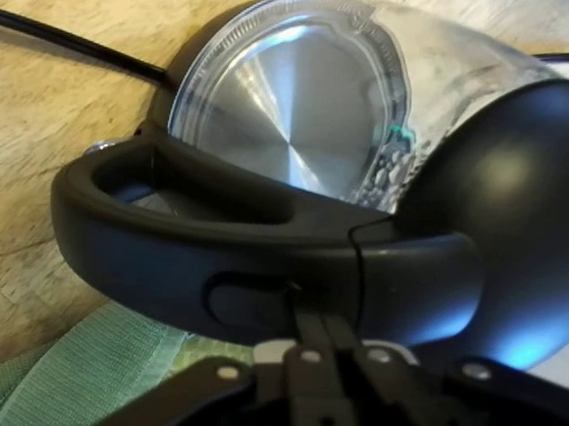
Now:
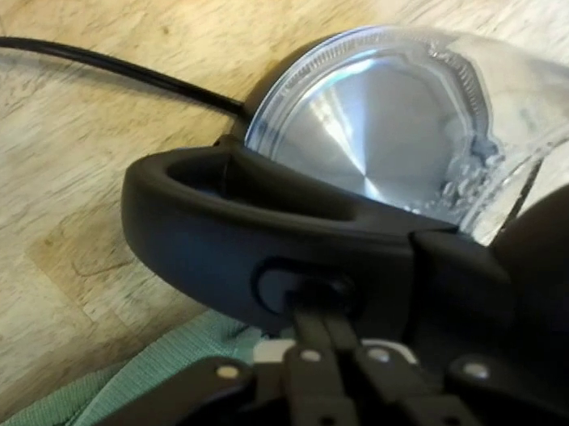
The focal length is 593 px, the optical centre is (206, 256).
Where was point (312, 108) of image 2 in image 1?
[237, 76]
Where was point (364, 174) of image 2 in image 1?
[290, 142]
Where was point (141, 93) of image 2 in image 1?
[56, 57]
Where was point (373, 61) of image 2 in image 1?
[296, 30]
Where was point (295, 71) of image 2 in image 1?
[220, 39]
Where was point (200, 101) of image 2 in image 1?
[119, 67]
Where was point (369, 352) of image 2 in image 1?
on the gripper
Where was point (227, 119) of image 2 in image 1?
[149, 87]
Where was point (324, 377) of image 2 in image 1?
on the gripper
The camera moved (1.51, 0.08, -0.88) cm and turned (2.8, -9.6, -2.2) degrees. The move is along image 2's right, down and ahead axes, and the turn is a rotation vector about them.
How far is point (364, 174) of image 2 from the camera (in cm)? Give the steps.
In image 1: (290, 142)
Lens distortion: small
Without the rotation = (290, 142) rotated by (-2.8, 9.6, 2.2) degrees = (398, 173)
Shift in x = 398 - 364 = 34 px
Pixels from centre = 398 - 206 = 192 px
Depth = (focal length * move right - pixels from centre * move ahead) / shift = (593 * 1.51 - 192 * (-0.88)) / 34 = (895.43 - (-168.96)) / 34 = 1064.39 / 34 = 31.3 cm
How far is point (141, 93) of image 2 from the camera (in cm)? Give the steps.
In image 1: (56, 57)
Lens distortion: small
Without the rotation = (56, 57) rotated by (-2.8, 9.6, 2.2) degrees = (167, 90)
Shift in x = 167 - 141 = 26 px
Pixels from centre = 167 - 206 = -39 px
Depth = (focal length * move right - pixels from centre * move ahead) / shift = (593 * 1.51 - (-39) * (-0.88)) / 26 = (895.43 - 34.32) / 26 = 861.11 / 26 = 33.1 cm
